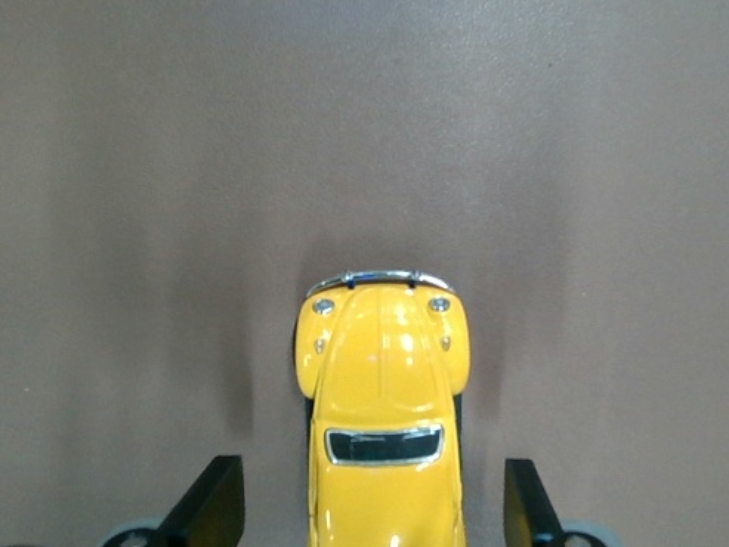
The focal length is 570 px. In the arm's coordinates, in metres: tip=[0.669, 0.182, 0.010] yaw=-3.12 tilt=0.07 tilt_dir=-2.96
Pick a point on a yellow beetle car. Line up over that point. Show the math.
Yellow beetle car: pixel (380, 336)
Where the gripper would land: (378, 481)
Offset right in the picture ≈ 0.001 m
Offset up in the picture ≈ 0.045 m
Picture right, in the arm's axes = (cos(yaw), sin(yaw)) = (cos(-3.12), sin(-3.12)) = (-1.000, -0.022)
Picture up, in the arm's axes = (-sin(yaw), cos(yaw)) = (0.022, -1.000)
Move = offset right · picture right + offset up · picture up = 0.001 · (-1.000, -0.022) + 0.045 · (0.022, -1.000) = (0.000, -0.045) m
Goal = tip + move = (0.669, 0.182) + (0.000, -0.045) = (0.669, 0.137) m
Distance to move = √(0.000² + (-0.045)²) = 0.045 m
Lined up already (within 0.02 m)? 0.045 ≥ 0.02, so no
